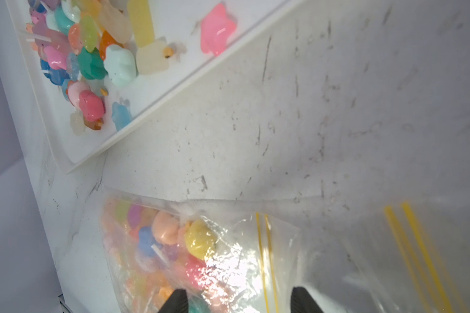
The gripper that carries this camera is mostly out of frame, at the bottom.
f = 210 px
How far am I from the white tray @ (176, 11), measured at the fingertips?
Answer: 14.1 centimeters
Distance between end-effector fingertips and the ziploc bag @ (220, 253)?
Answer: 4.2 centimeters
